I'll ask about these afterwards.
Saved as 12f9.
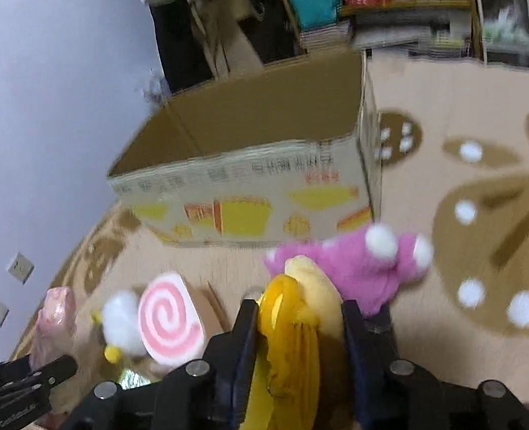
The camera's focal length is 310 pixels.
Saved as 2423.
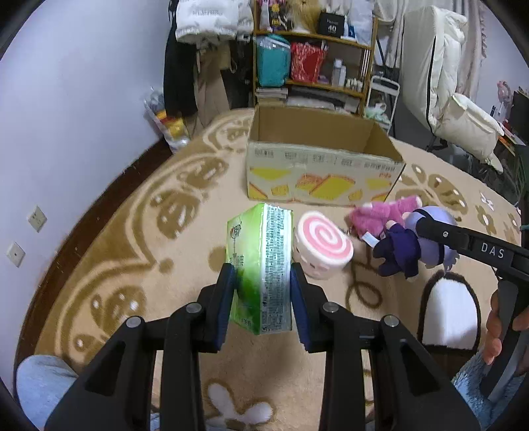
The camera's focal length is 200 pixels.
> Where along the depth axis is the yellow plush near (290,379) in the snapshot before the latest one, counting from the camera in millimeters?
78 millimetres.
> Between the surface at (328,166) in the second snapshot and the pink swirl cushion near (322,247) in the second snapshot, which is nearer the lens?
The pink swirl cushion near (322,247) in the second snapshot.
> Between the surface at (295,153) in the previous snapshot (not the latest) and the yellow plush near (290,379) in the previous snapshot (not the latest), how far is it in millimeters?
143 millimetres.
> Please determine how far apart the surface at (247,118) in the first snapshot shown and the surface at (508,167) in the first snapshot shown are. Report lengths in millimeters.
295 millimetres.
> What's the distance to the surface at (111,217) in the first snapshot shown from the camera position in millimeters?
481 millimetres.
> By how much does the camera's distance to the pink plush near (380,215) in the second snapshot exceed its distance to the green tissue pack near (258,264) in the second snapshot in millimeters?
156 millimetres.
